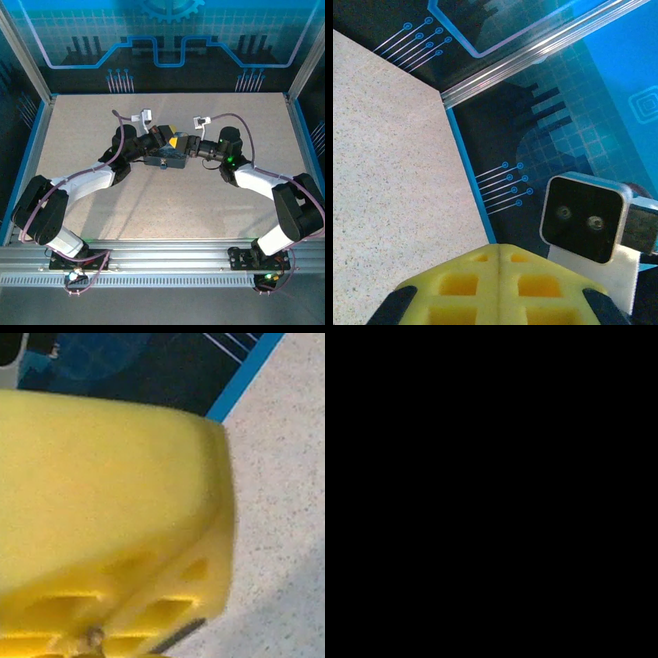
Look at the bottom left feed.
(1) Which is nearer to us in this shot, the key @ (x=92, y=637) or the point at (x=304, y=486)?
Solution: The key @ (x=92, y=637)
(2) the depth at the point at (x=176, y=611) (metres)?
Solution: About 0.094 m
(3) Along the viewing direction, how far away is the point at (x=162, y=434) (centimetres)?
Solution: About 7.0 cm
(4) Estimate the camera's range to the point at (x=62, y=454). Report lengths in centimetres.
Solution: About 6.9 cm
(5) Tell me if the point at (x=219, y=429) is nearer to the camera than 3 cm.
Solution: No
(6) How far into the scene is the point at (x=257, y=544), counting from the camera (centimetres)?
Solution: About 49.7 cm
